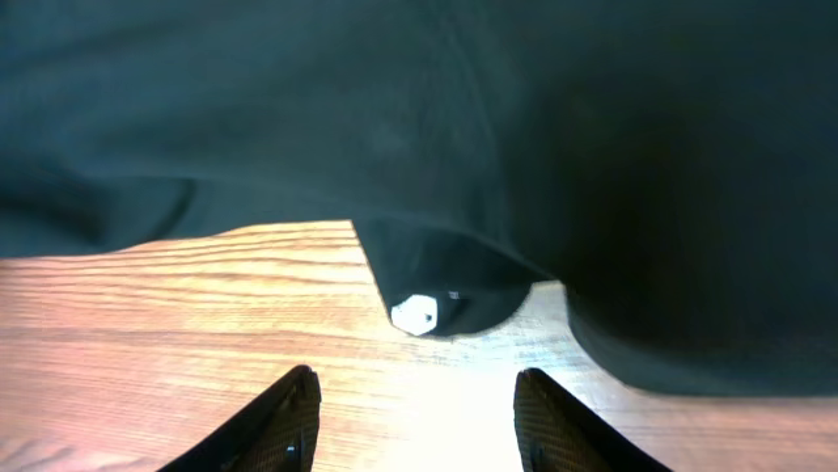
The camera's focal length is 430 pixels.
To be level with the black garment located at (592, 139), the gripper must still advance 9.1 centimeters.
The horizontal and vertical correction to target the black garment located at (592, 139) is 6.7 centimeters right and 3.7 centimeters up.
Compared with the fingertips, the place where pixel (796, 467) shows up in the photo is lower.
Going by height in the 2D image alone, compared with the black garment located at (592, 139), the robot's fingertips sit lower.
